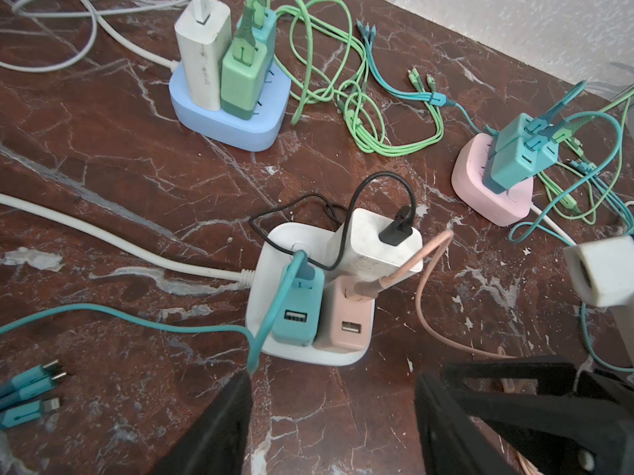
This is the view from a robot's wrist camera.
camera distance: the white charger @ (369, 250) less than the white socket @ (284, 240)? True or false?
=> true
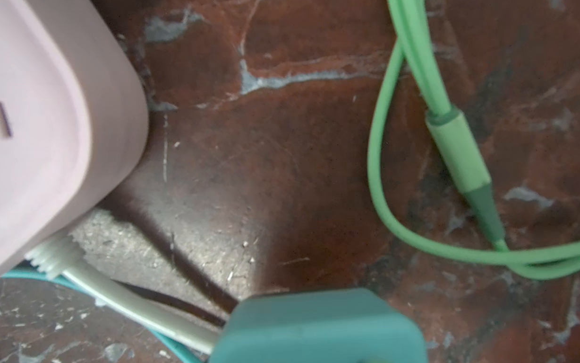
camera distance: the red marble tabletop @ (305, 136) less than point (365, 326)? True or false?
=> false
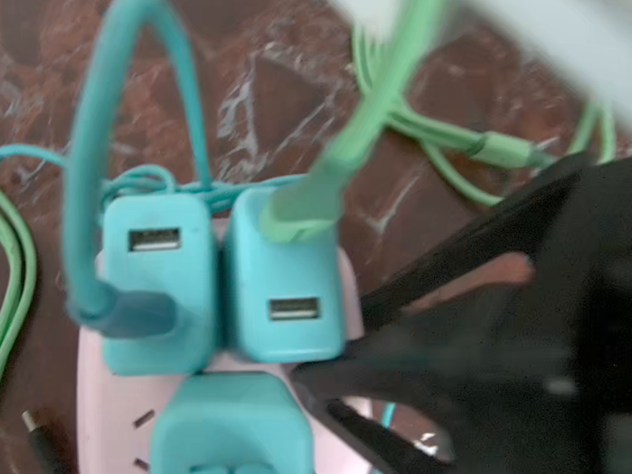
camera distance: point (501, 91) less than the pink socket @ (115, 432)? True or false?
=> false
